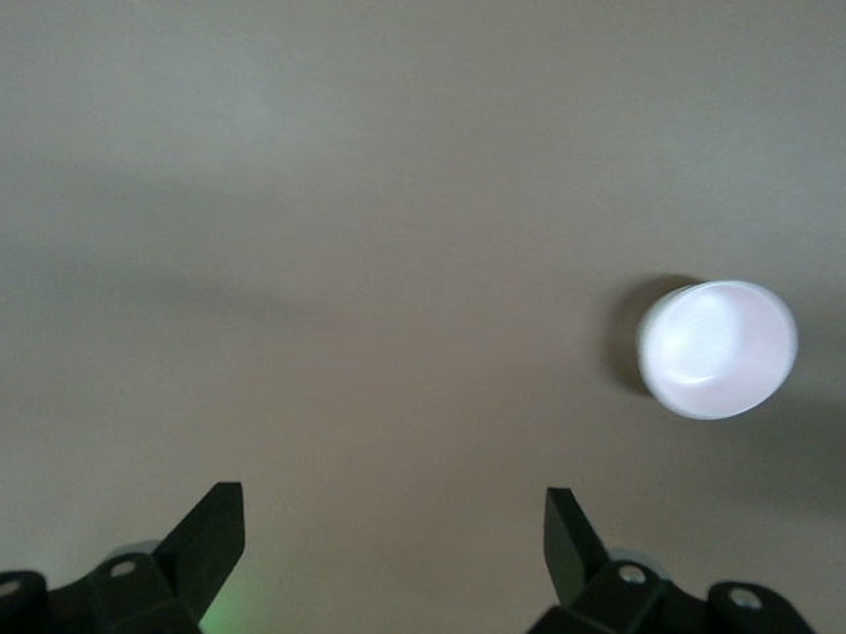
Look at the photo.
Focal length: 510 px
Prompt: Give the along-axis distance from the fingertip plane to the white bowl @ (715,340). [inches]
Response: 11.0 in

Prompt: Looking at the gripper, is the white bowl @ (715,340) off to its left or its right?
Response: right

